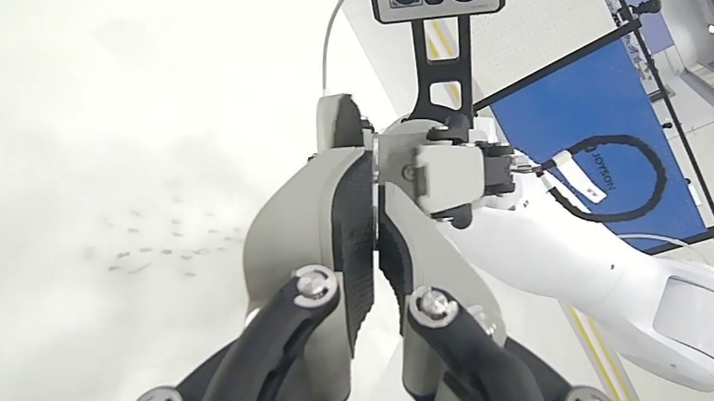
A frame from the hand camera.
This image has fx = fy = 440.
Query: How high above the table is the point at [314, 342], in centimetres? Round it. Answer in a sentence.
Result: Its height is 23cm.
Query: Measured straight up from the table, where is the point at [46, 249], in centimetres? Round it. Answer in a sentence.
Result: It's 0cm up.
